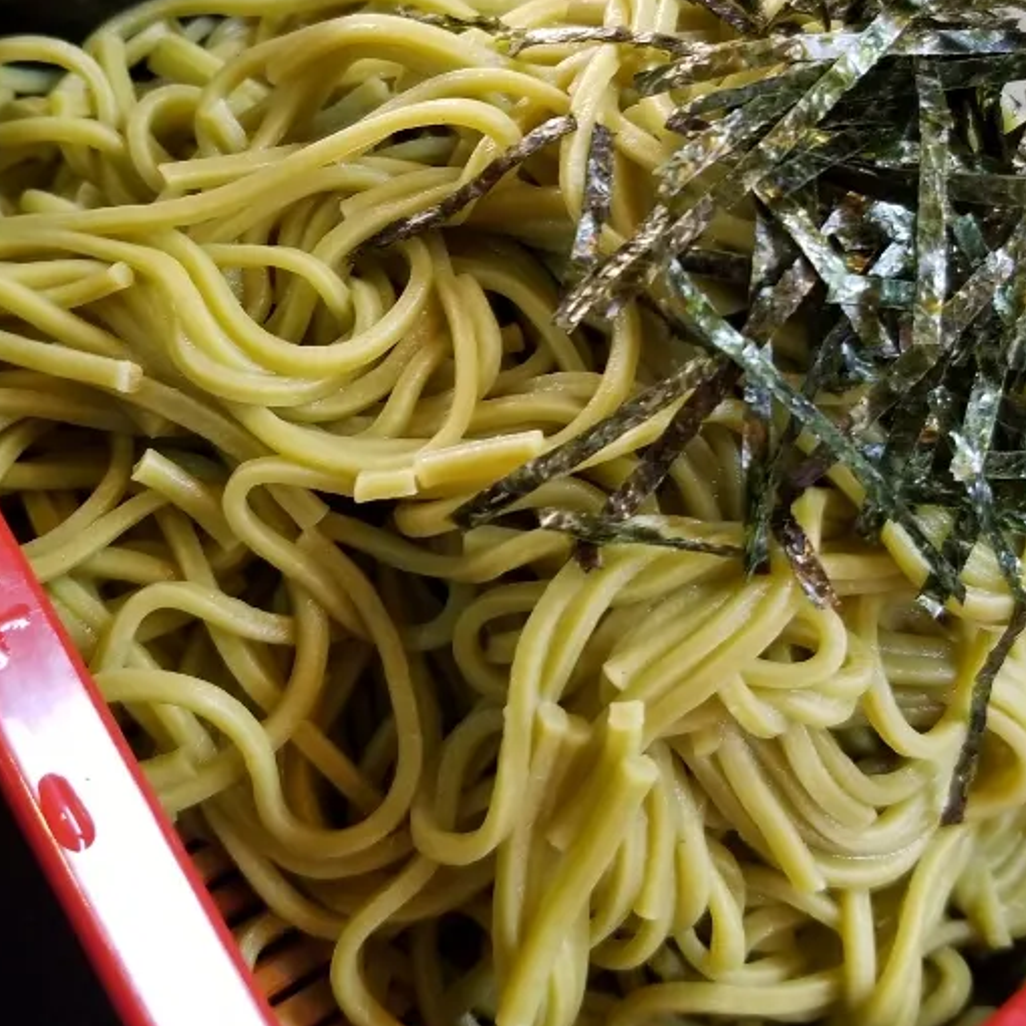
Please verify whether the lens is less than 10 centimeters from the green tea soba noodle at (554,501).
No
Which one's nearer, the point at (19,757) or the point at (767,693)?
point at (19,757)
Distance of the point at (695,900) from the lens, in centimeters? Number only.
25.0
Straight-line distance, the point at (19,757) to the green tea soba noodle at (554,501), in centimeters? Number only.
6.6
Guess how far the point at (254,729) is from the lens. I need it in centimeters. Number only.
24.8
